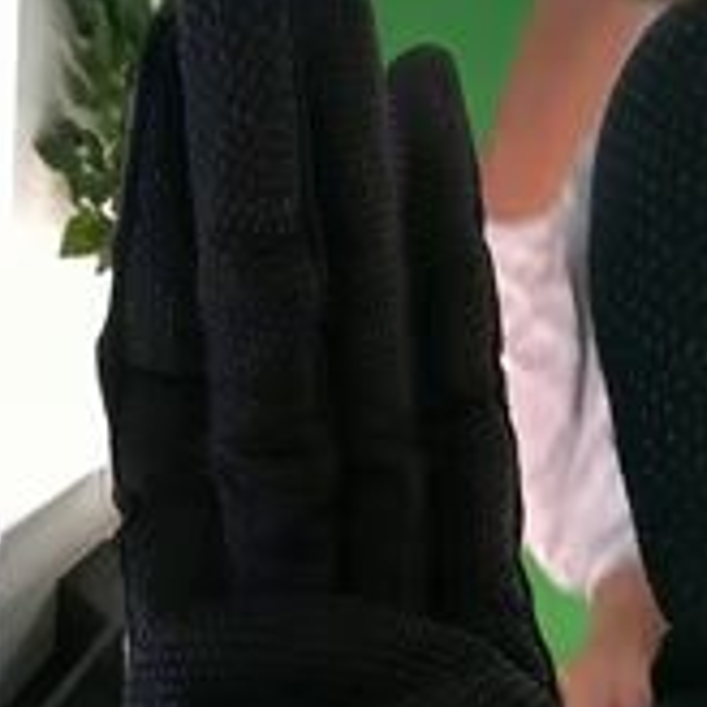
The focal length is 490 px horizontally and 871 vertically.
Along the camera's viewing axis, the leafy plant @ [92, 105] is 7.6 ft out.
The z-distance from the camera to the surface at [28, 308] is 8.1 ft.
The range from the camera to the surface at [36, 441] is 9.0 ft.
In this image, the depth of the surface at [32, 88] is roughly 7.2 ft.
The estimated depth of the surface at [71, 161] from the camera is 7.6 ft.
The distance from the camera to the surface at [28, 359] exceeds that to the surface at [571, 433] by 6.4 ft.
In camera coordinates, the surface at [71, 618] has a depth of 10.4 ft.
